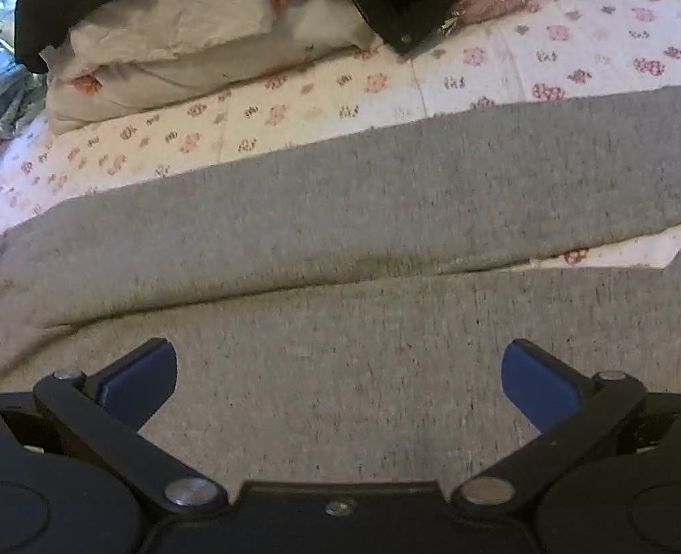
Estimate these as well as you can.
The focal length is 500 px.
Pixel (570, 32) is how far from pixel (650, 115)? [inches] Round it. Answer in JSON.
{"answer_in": 6}
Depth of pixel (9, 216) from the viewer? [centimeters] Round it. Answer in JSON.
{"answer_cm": 60}
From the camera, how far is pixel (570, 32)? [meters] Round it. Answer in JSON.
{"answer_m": 0.43}
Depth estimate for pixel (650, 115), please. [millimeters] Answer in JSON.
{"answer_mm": 335}
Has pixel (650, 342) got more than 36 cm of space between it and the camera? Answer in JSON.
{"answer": false}
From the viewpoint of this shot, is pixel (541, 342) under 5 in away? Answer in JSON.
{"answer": false}
